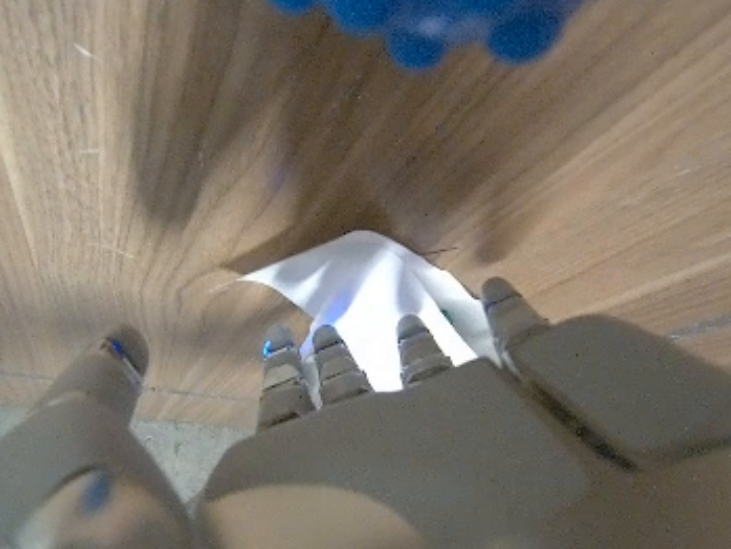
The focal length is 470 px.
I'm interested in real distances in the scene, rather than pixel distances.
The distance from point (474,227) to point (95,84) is 14 cm.
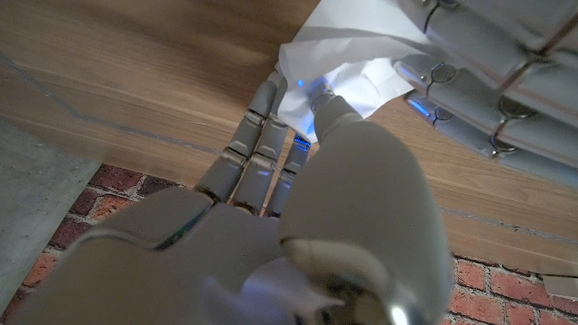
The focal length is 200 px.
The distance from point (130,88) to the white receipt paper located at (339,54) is 21 cm.
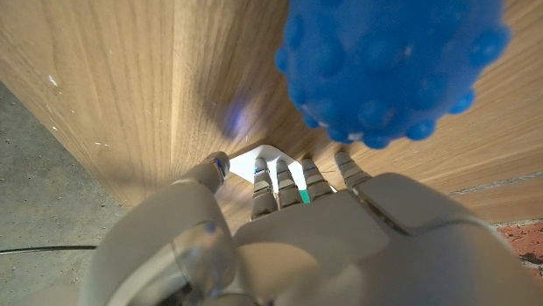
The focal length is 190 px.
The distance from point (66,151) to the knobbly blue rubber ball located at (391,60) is 101 cm.
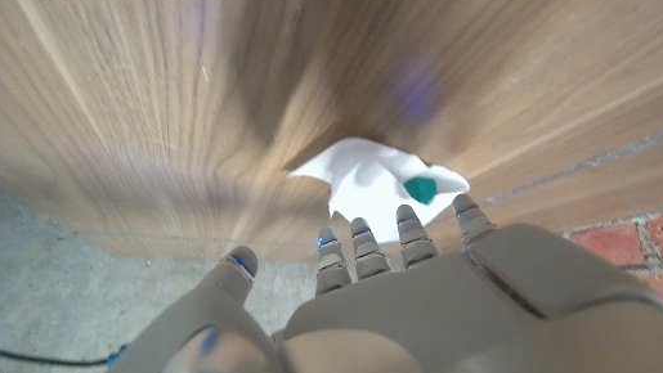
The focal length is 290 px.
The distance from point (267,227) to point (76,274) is 56 cm.
